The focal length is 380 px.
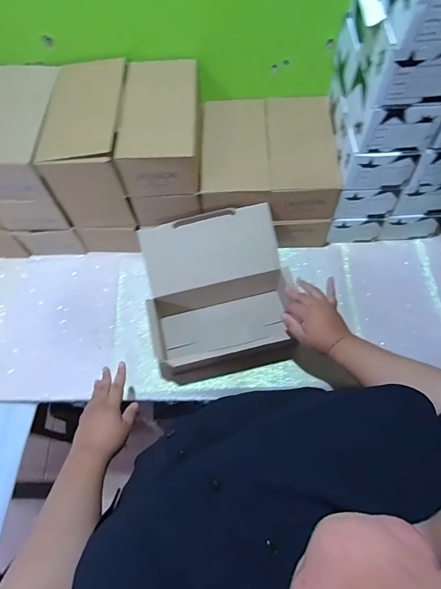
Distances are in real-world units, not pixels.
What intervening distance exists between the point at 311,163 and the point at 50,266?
0.65 meters

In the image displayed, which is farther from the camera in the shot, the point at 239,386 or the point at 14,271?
the point at 14,271

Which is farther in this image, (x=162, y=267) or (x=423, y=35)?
(x=162, y=267)

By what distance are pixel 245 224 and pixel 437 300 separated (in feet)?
1.48

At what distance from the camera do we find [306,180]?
758 mm

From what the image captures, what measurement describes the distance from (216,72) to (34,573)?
3.025 feet

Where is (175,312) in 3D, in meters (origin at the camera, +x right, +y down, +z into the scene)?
(-0.097, 0.038, 0.813)

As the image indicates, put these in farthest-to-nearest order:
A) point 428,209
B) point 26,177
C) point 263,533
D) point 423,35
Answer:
point 428,209
point 26,177
point 423,35
point 263,533

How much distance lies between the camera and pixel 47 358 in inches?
32.05

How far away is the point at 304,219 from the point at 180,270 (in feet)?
0.95

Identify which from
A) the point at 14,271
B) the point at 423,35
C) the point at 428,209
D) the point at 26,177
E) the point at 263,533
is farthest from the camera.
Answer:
the point at 14,271

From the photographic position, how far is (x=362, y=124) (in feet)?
2.11

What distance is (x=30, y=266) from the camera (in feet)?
3.01

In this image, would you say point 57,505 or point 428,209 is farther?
point 428,209

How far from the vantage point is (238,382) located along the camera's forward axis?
0.78 meters

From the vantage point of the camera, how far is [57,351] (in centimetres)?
82.3

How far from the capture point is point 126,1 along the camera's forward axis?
2.296ft

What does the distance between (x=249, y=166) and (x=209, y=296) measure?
28.4cm

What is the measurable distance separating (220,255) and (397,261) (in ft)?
1.41

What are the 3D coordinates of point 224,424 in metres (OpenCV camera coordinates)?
(0.004, 0.151, 0.440)

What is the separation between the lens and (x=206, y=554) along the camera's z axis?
0.825 ft

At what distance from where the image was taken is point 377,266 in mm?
917

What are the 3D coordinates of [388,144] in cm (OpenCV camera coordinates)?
(29.2, -26.0, 65.3)
